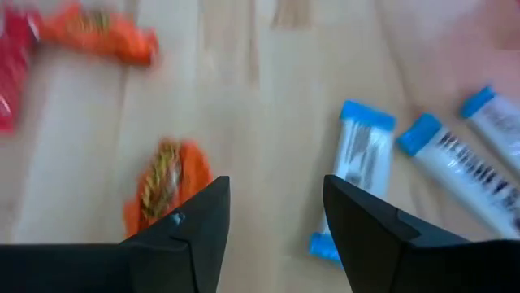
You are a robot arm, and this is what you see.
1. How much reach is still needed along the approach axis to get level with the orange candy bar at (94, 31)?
0.081 meters.
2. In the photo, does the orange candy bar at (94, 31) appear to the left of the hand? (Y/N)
Y.
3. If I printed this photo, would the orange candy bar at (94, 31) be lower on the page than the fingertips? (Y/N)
N.
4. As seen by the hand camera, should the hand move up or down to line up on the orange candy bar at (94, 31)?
Up.
